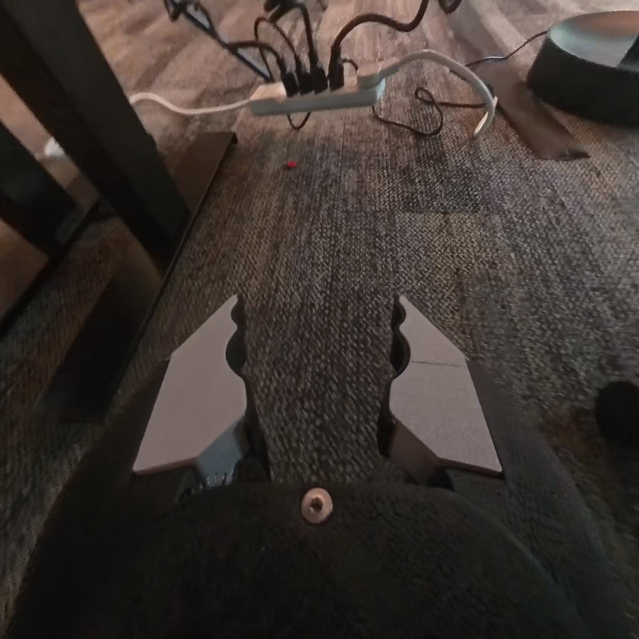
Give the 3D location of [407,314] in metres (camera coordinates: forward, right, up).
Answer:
(0.113, 0.037, 0.002)

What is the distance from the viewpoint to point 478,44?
0.771 m

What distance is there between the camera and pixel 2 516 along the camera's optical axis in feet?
0.816

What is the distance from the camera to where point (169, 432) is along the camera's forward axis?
0.068m

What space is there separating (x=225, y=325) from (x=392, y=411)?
7.0 cm

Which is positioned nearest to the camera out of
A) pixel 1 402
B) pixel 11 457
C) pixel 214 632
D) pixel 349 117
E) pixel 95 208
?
pixel 214 632

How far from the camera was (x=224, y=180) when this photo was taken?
1.629 feet

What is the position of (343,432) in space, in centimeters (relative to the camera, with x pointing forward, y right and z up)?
(26.8, 2.4, -11.3)

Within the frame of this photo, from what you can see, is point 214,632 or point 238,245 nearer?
point 214,632

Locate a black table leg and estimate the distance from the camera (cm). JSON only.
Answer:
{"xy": [86, 104], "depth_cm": 24.9}

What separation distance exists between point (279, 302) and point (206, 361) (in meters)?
0.266

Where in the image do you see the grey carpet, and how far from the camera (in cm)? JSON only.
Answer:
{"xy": [345, 224], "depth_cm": 41.8}

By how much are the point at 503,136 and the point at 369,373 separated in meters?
0.558

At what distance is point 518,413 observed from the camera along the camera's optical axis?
72 millimetres

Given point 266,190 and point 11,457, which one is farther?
point 266,190

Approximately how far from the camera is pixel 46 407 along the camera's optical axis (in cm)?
28.2

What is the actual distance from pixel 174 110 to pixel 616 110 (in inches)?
36.22

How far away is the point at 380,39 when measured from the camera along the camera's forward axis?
83.4 cm

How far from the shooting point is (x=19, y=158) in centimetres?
34.7
